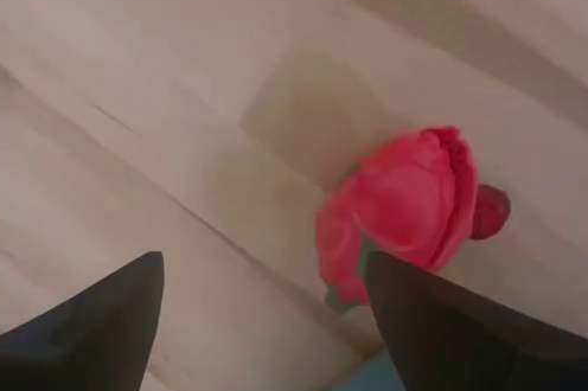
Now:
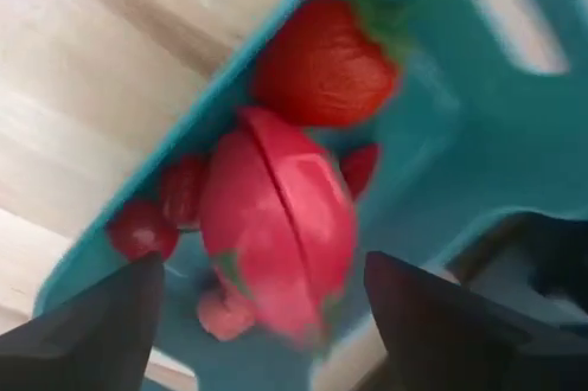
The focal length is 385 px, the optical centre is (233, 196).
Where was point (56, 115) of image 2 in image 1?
[247, 357]
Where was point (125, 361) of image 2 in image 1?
on the gripper
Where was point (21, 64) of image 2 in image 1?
[233, 325]
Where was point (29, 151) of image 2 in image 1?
[224, 375]
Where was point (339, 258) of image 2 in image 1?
moved
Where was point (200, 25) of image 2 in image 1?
[358, 320]
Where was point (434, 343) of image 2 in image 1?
on the gripper
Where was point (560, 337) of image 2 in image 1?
on the gripper
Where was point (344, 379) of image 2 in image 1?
out of view
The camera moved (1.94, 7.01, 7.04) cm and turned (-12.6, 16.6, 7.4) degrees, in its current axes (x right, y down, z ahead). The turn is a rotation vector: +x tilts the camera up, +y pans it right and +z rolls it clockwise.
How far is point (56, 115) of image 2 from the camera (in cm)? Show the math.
In image 1: (247, 357)
Lens distortion: small
Without the rotation = (247, 357) rotated by (12.6, -16.6, -7.4) degrees = (151, 271)
Shift in y = 271 − 115 = 156 px
Pixels from centre = 271 − 196 = 75 px
Depth = (focal length × move down − pixels from centre × move ahead) ÷ shift = (385 × 7.01 − 75 × 7.04) ÷ 156 = (2698.85 − 528) ÷ 156 = 2170.85 ÷ 156 = 13.9 cm
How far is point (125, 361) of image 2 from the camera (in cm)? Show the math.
In image 1: it moves with the camera, so can't triangulate
Estimated depth ≈ 7.7 cm
